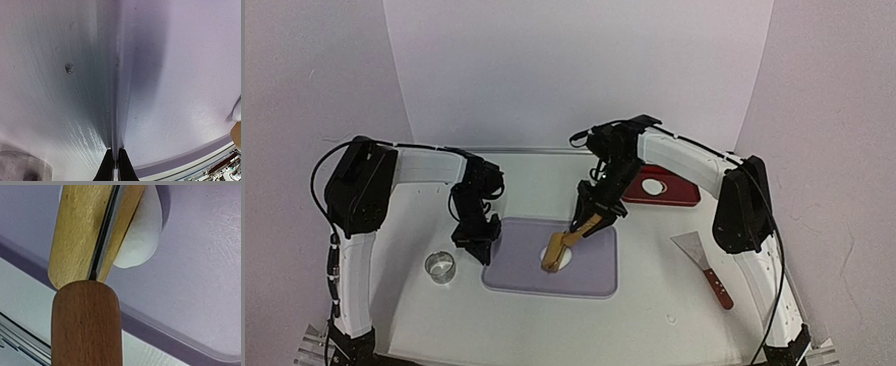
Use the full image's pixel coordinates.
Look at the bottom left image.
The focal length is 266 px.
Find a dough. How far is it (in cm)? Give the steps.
Location: (141, 231)
Edges: (132, 221), (160, 232)
Span in pixels = √((160 − 132)² + (232 − 221)²) = 30 px
Real span ≈ 1.5 cm
Depth = focal length × real span / span in pixels = 266 × 1.5 / 30 = 13.3 cm
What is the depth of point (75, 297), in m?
0.093
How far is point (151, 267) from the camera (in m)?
0.162
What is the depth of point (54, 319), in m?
0.095
